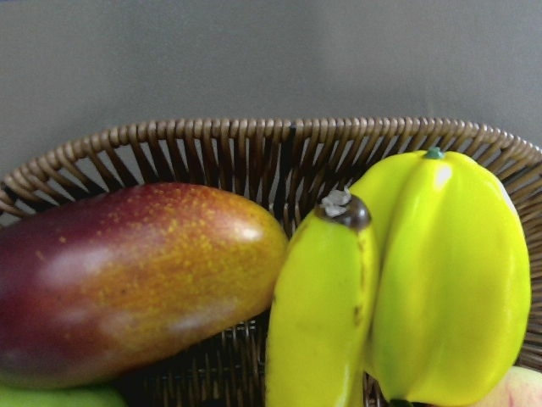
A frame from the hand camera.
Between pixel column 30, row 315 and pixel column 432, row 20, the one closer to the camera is pixel column 30, row 315.
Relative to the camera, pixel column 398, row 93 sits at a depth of 19.8 cm.
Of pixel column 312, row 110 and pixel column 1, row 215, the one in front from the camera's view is pixel column 1, row 215.
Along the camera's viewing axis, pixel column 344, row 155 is 16.4 cm out.
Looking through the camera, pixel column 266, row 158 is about 15.8 cm away.
